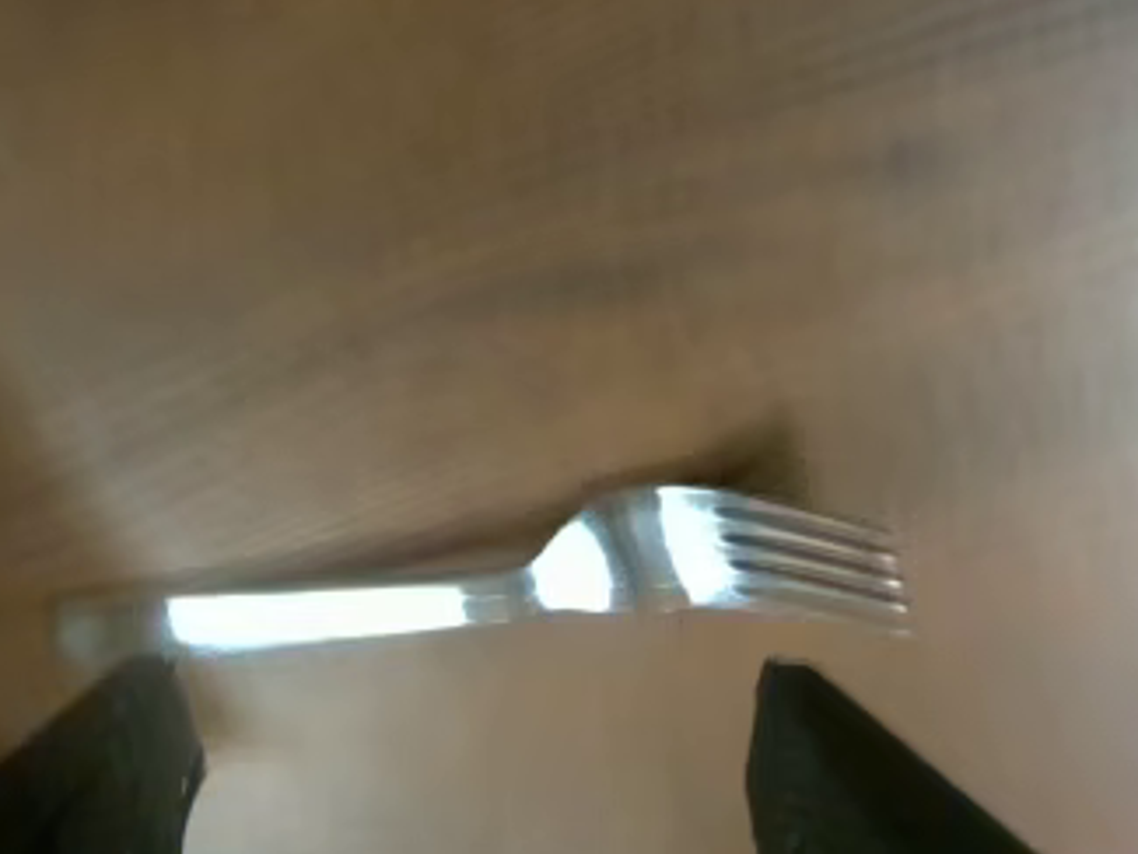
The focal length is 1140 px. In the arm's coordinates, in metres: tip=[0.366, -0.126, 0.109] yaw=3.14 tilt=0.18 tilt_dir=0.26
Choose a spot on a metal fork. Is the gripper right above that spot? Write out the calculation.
Metal fork: pixel (667, 547)
Where the gripper would land: (578, 192)
Offset right in the picture ≈ 0.021 m
Offset up in the picture ≈ -0.071 m
Picture right, in the arm's axes = (cos(yaw), sin(yaw)) = (cos(3.14), sin(3.14)) = (-1.000, 0.002)
Picture up, in the arm's axes = (-sin(yaw), cos(yaw)) = (-0.002, -1.000)
Move = offset right × picture right + offset up × picture up = 0.021 × (-1.000, 0.002) + (-0.071) × (-0.002, -1.000) = (-0.021, 0.071) m
Target = tip + move = (0.366, -0.126) + (-0.021, 0.071) = (0.345, -0.055) m
Distance to move = √((-0.021)² + 0.071²) = 0.074 m
Lined up (within 0.02 m)? 0.074 ≥ 0.02, so no
